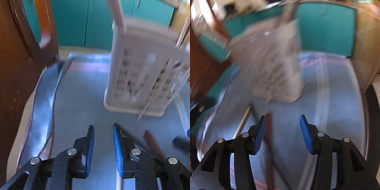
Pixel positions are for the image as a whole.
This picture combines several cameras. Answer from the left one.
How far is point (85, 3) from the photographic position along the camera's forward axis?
0.895 metres

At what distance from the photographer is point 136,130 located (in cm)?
19.9

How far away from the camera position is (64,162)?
65 millimetres

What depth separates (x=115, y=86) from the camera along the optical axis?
0.187 meters

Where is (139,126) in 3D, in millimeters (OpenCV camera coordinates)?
(81, 57, 205)

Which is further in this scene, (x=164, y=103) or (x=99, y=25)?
(x=99, y=25)

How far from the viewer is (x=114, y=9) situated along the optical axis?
0.343 feet

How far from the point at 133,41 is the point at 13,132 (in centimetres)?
18.2

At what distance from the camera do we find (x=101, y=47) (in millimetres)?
1228

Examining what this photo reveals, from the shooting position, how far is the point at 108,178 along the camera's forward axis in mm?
139

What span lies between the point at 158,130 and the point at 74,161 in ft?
0.612

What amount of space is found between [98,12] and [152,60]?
3.598 feet

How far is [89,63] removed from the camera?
0.306m

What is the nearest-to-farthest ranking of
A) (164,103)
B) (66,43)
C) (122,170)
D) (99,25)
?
1. (122,170)
2. (164,103)
3. (99,25)
4. (66,43)

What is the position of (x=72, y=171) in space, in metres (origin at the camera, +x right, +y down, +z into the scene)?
(-0.014, 0.046, 0.062)

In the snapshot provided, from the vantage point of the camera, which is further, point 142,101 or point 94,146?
point 142,101

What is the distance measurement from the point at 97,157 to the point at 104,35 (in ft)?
3.920
